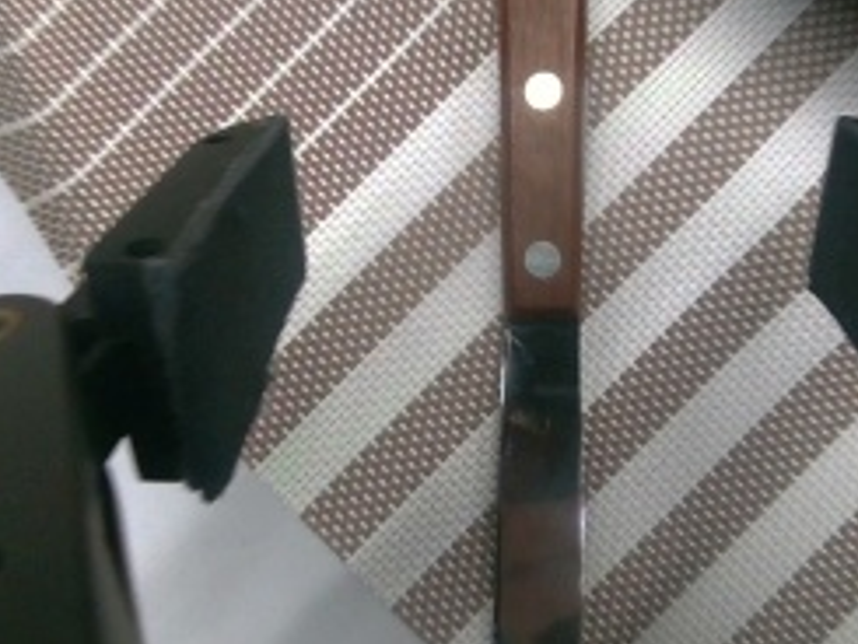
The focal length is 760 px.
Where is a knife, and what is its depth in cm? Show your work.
Location: (544, 166)
Opposite edges: (504, 237), (581, 238)
Apparent size = sqrt((581 - 504)^2 + (238 - 237)^2) = 77 px
Actual size: about 1.3 cm
Distance from the camera = focal length * actual size / apparent size = 760 * 1.3 / 77 = 12.8 cm
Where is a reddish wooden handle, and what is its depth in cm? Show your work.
Location: (551, 33)
Opposite edges: (502, 68), (583, 68)
Apparent size = 583 - 502 = 81 px
Actual size: about 1.3 cm
Distance from the camera = focal length * actual size / apparent size = 760 * 1.3 / 81 = 12.2 cm
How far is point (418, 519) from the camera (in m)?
0.131
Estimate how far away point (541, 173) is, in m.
0.125
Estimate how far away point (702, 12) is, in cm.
13.4
